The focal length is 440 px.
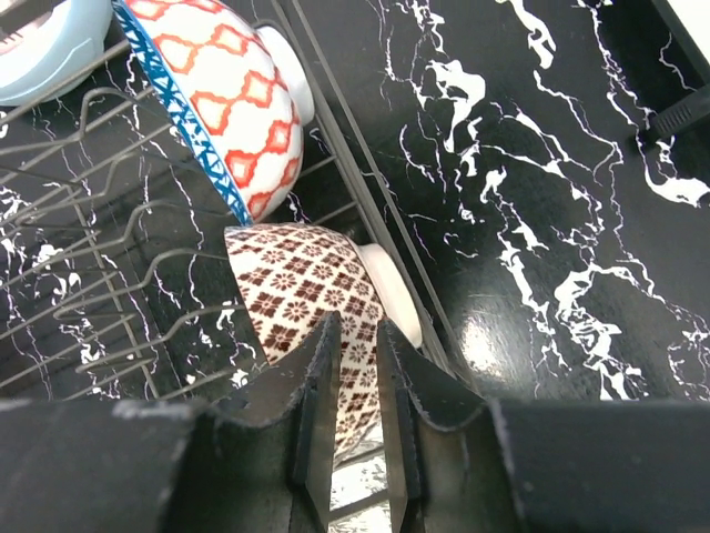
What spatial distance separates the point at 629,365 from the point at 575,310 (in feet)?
0.14

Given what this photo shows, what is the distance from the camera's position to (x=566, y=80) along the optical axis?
255mm

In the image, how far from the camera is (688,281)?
9.50 inches

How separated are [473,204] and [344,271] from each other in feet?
0.42

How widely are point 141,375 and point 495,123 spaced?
290 millimetres

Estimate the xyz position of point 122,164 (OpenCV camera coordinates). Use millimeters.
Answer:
(-171, -77, 311)

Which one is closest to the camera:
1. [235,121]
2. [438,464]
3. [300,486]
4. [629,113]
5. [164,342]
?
[438,464]

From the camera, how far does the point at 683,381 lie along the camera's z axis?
241 mm

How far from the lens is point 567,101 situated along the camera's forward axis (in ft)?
0.84

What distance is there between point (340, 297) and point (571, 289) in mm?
160

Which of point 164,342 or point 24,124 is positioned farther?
point 24,124

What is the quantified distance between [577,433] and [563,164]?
25.7 cm

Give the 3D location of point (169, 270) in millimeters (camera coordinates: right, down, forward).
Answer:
(-133, -1, 302)

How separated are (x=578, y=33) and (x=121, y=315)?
350mm

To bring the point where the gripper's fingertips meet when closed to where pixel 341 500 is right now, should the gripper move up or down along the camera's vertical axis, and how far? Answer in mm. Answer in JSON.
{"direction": "down", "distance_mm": 127}

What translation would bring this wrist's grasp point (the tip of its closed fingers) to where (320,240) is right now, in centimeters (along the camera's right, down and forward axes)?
(-1.4, -3.2, 2.5)

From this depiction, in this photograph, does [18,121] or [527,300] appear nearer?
[527,300]

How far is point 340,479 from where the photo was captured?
0.905 ft

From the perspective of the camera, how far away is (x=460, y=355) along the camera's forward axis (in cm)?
26.4

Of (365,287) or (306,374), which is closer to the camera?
(306,374)

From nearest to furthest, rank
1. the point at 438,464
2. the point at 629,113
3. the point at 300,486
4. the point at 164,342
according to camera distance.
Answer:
1. the point at 438,464
2. the point at 300,486
3. the point at 629,113
4. the point at 164,342

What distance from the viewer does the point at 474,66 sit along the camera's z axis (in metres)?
0.27

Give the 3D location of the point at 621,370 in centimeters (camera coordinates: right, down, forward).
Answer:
(15.1, 5.7, 24.7)

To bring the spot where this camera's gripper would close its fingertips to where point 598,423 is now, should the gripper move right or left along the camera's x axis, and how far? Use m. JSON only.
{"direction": "right", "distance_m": 0.020}

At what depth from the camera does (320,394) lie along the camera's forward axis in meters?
0.10

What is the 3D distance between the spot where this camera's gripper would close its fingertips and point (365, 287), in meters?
0.02

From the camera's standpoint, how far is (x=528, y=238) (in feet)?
0.85
